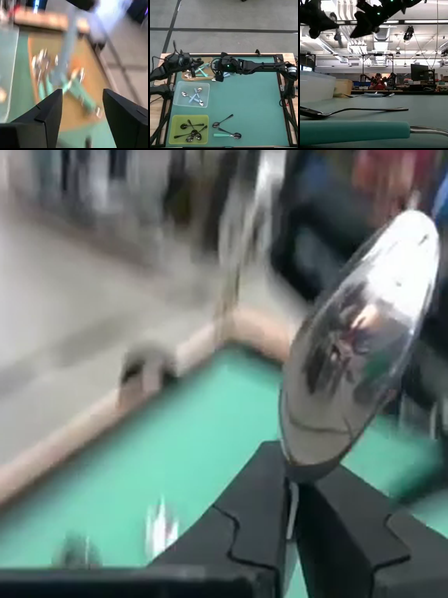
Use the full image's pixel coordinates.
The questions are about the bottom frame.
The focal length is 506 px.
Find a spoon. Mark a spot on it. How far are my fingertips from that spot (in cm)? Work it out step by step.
Where the fingertips would meet: at (290, 464), depth ≈ 11.0 cm
Spoon: at (359, 339), depth ≈ 6.6 cm
Forward = object depth - fingertip depth = 6.6 - 11.0 = -4.4 cm
Right of the fingertips ≈ 0.5 cm
Down from the fingertips ≈ -2.4 cm
Distance = √(forward² + right² + down²) = √((-4.4)² + 0.5² + (-2.4)²) = 5.0 cm
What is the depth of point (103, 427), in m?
0.535
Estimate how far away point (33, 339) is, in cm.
232.6
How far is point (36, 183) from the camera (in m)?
4.140
